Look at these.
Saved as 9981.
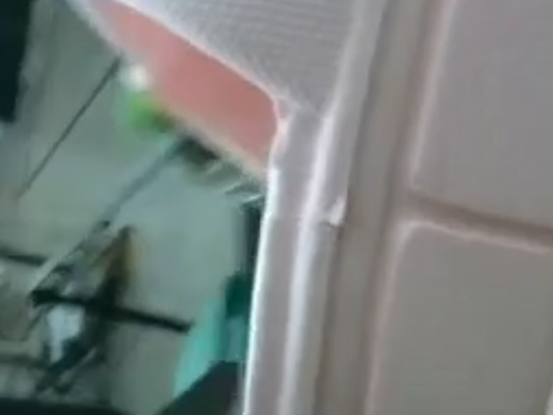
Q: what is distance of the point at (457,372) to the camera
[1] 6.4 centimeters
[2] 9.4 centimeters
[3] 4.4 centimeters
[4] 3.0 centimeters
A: 1
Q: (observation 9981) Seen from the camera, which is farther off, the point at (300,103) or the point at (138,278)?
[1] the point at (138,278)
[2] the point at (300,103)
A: 1
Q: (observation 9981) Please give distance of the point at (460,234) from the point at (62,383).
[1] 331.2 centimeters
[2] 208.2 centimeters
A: 1
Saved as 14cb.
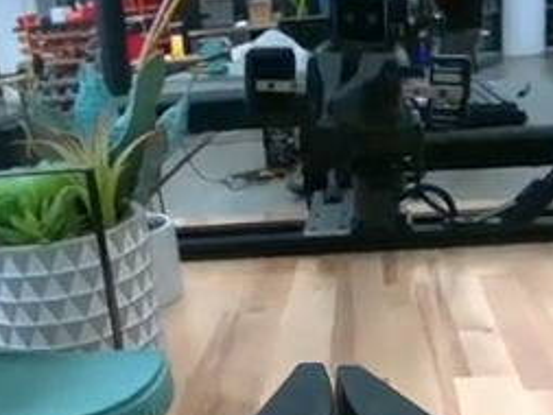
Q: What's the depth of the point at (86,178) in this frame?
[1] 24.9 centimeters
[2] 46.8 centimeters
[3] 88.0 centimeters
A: 2
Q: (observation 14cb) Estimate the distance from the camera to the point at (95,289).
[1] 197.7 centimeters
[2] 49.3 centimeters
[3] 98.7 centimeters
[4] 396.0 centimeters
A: 2
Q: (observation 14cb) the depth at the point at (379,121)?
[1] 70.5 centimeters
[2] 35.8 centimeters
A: 1
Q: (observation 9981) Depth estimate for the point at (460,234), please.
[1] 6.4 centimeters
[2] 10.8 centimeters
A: 1
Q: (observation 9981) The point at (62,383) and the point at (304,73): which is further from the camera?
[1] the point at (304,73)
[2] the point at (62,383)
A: 2
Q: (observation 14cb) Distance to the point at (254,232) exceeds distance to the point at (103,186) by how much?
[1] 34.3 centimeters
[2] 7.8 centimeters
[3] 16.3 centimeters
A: 1
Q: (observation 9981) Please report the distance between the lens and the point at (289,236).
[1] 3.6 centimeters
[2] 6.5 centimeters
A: 2
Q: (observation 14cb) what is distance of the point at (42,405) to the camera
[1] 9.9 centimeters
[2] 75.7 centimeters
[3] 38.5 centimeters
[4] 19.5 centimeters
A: 3
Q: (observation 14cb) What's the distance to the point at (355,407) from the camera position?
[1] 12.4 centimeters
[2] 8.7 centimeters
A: 2
